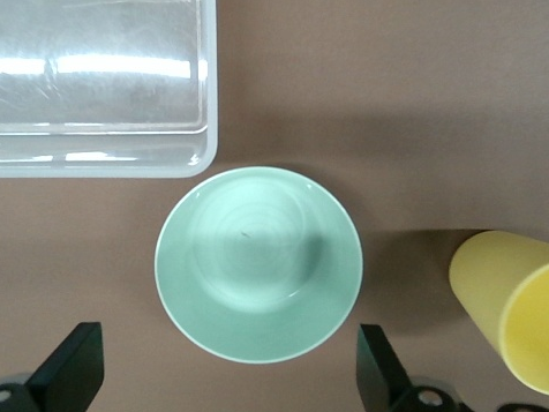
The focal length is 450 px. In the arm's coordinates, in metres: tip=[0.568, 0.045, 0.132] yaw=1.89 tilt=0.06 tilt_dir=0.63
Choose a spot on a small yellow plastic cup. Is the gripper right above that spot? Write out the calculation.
Small yellow plastic cup: at (544, 301)
Spot straight below the gripper: (238, 247)
Error right in the image ≈ 0.193 m
Error up in the image ≈ -0.033 m
Image right, in the arm's axes = (cos(yaw), sin(yaw)) = (cos(1.89), sin(1.89)) = (-0.314, 0.949)
Image up, in the arm's axes = (-sin(yaw), cos(yaw)) = (-0.949, -0.314)
Move = error right * image right + error up * image up = 0.193 * (-0.314, 0.949) + (-0.033) * (-0.949, -0.314) = (-0.029, 0.194) m
Target = tip + move = (0.568, 0.045) + (-0.029, 0.194) = (0.539, 0.239) m
Length of the move = sqrt((-0.029)^2 + 0.194^2) = 0.196 m
Lined up (within 0.02 m)? 0.196 >= 0.02, so no
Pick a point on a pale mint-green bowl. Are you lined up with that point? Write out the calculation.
Pale mint-green bowl: at (260, 247)
Spot straight below the gripper: (238, 247)
Error right in the image ≈ 0.015 m
Error up in the image ≈ -0.001 m
Image right, in the arm's axes = (cos(yaw), sin(yaw)) = (cos(1.89), sin(1.89)) = (-0.314, 0.949)
Image up, in the arm's axes = (-sin(yaw), cos(yaw)) = (-0.949, -0.314)
Move = error right * image right + error up * image up = 0.015 * (-0.314, 0.949) + (-0.001) * (-0.949, -0.314) = (-0.004, 0.015) m
Target = tip + move = (0.568, 0.045) + (-0.004, 0.015) = (0.564, 0.060) m
Length of the move = sqrt((-0.004)^2 + 0.015^2) = 0.016 m
Lined up (within 0.02 m)? 0.016 < 0.02, so yes
